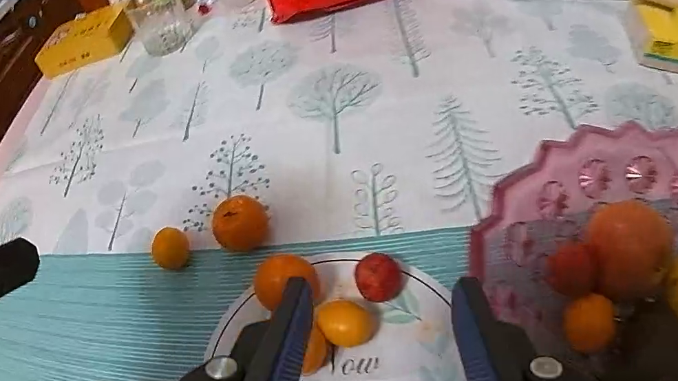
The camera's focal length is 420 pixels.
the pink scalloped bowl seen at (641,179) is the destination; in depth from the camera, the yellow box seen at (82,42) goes closer
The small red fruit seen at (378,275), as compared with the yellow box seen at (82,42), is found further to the right in the image.
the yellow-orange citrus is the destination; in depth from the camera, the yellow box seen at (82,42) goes closer
